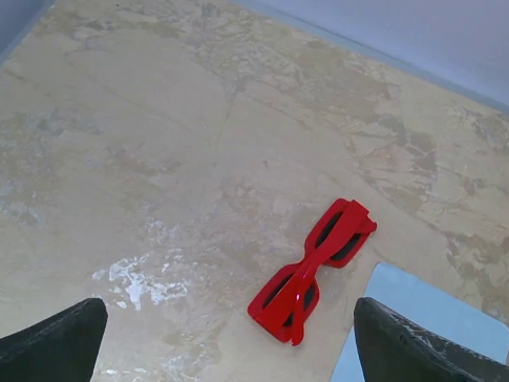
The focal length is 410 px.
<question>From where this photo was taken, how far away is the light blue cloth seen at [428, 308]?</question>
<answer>0.369m</answer>
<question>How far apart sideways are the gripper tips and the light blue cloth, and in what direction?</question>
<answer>right by 0.170m</answer>
